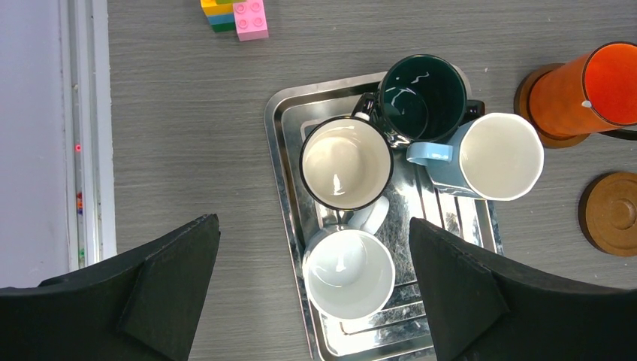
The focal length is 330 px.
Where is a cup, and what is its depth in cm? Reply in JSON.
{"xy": [485, 165], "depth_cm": 32.7}
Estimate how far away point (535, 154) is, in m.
0.300
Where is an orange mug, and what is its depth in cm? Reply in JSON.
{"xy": [580, 93], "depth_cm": 33.1}
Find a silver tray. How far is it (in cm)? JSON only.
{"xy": [387, 336], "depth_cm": 40.1}
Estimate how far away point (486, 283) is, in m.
0.081
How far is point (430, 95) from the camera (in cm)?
37.6
